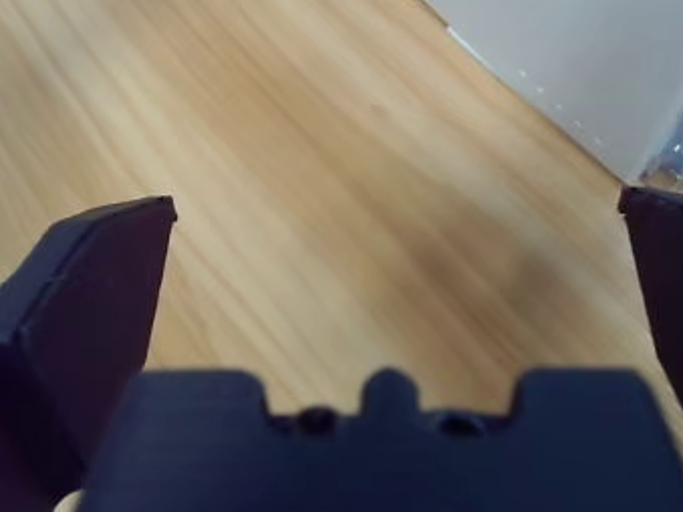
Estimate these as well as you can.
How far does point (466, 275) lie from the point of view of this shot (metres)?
0.274 m.

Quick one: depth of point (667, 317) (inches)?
3.9 in.

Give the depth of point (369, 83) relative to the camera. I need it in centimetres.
30.9 cm.

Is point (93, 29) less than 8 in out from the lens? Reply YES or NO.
NO.

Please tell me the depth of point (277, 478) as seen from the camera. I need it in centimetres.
5.0 cm.

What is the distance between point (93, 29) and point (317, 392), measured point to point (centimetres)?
25.2 cm.

